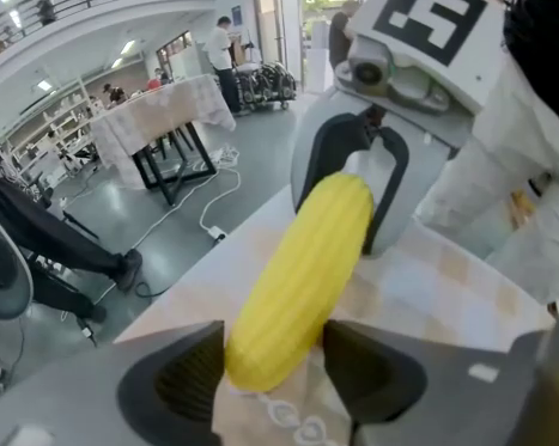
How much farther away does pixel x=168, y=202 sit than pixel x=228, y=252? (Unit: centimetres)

My estimate is 107cm.

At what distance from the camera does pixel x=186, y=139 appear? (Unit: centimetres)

Roughly 177cm.

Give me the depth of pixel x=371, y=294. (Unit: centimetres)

The depth is 12cm.

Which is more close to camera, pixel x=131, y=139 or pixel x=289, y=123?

Pretty sure it's pixel x=131, y=139.

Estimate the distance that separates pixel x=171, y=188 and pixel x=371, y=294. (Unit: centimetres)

Estimated: 152cm.

